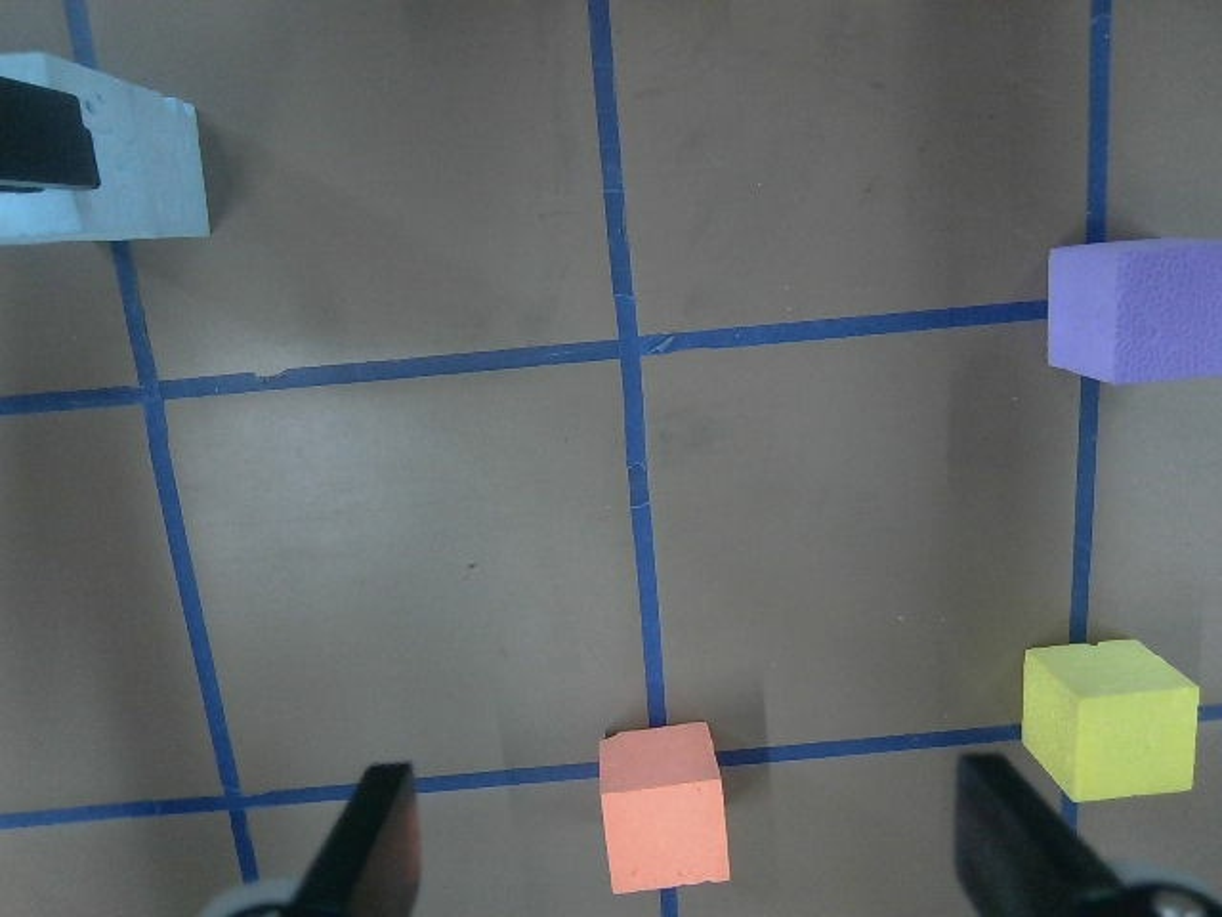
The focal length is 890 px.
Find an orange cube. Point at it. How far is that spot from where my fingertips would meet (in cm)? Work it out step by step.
Where the fingertips would meet: pixel (680, 778), depth ~ 16.0 cm
Orange cube: pixel (659, 778), depth ~ 44.7 cm
Forward = object depth - fingertip depth = 44.7 - 16.0 = 28.7 cm
Right of the fingertips ~ 1.1 cm
Down from the fingertips ~ 10.3 cm
Straight-line distance = sqrt(forward**2 + right**2 + down**2) = sqrt(28.7**2 + 1.1**2 + 10.3**2) = 30.5 cm
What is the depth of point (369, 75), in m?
0.42
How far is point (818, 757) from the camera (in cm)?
50.3
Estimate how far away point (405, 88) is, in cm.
41.8
